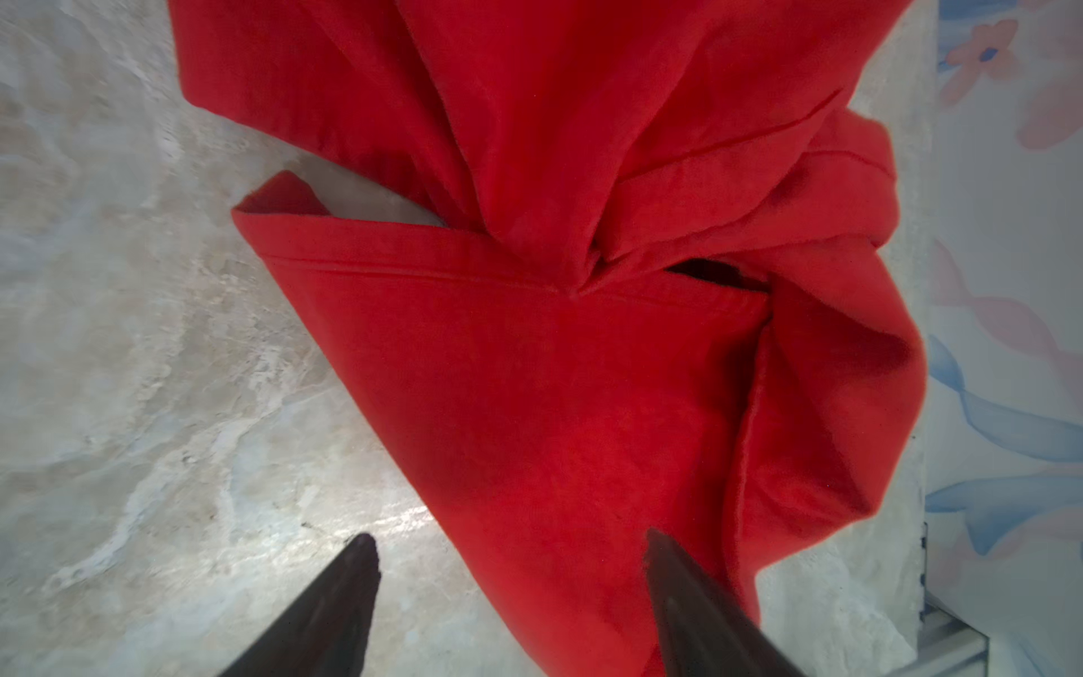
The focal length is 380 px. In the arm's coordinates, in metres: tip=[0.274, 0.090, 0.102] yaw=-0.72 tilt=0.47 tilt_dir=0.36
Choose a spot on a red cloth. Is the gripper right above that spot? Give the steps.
Red cloth: pixel (588, 396)
Where the gripper would land: (479, 470)
Gap right in the image ≈ 0.046 m
Gap up in the image ≈ 0.023 m
Image right, in the arm's axes = (cos(yaw), sin(yaw)) = (cos(-0.72), sin(-0.72)) = (0.752, -0.659)
Image up, in the arm's axes = (-sin(yaw), cos(yaw)) = (0.659, 0.752)
Move = gap right · image right + gap up · image up = 0.046 · (0.752, -0.659) + 0.023 · (0.659, 0.752) = (0.050, -0.013) m
New position = tip + move = (0.274, 0.090) + (0.050, -0.013) = (0.324, 0.077) m
Distance to move = √(0.050² + (-0.013)²) = 0.052 m
Lined up (within 0.02 m)? 0.052 ≥ 0.02, so no
